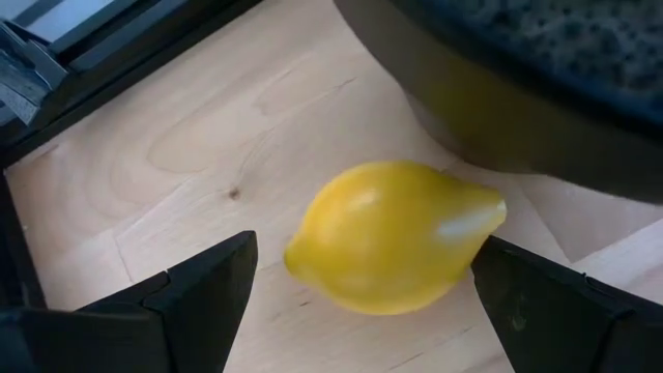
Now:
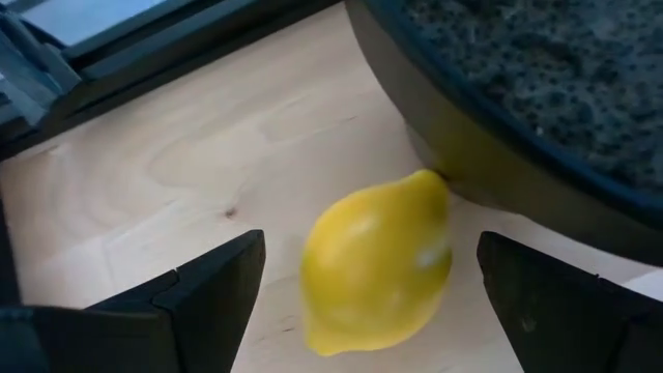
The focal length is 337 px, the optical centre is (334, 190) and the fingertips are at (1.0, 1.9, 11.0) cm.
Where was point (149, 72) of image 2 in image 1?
[138, 57]
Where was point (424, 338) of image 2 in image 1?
[440, 307]
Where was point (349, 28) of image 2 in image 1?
out of view
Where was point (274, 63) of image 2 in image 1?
[263, 34]
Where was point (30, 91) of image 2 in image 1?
[20, 89]
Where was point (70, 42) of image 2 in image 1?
[53, 38]
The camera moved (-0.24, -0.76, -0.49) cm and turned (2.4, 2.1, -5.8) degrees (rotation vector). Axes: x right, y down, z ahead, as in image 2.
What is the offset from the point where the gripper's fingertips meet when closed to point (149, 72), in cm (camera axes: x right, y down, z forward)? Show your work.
Match in image 1: (138, 57)
Lens distortion: small
Without the rotation = (138, 57) rotated by (-2.4, -2.1, 5.8) degrees = (139, 51)
Disparity in y = 51 - 72 = -21 px
Pixels from centre = 51 - 190 = -139 px
Depth = (focal length · move down - pixels from centre · move ahead) / disparity = (337 · (-0.76) - (-139) · (-0.49)) / (-21) = (-256.12 - 68.11) / (-21) = -324.23 / (-21) = 15.4 cm
Right of the camera = (x - centre x) · depth / focal length = (149 - 334) · 15.4 / 337 = -8.5 cm
Down from the camera = (y - centre y) · depth / focal length = (72 - 190) · 15.4 / 337 = -5.4 cm
Offset = (right, down, depth) - fingertips = (-8.5, -5.4, 15.4) - (1.0, 1.9, 11.0) = (-9.5, -7.3, 4.4) cm
Between the fingers? no
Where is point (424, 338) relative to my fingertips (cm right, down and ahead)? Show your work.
Match in image 1: (440, 307)
Lens distortion: small
Without the rotation = (440, 307) rotated by (-2.4, -2.1, 5.8) degrees = (415, 331)
Disparity in x = 415 - 424 = -9 px, too small to triangulate
Depth by eye ≈ 12.4 cm
Right of the camera = (x - centre x) · depth / focal length = (424 - 334) · 12.4 / 337 = 3.3 cm
Down from the camera = (y - centre y) · depth / focal length = (338 - 190) · 12.4 / 337 = 5.4 cm
Offset = (right, down, depth) - fingertips = (3.3, 5.4, 12.4) - (1.0, 1.9, 11.0) = (2.3, 3.5, 1.4) cm
Between the fingers? no
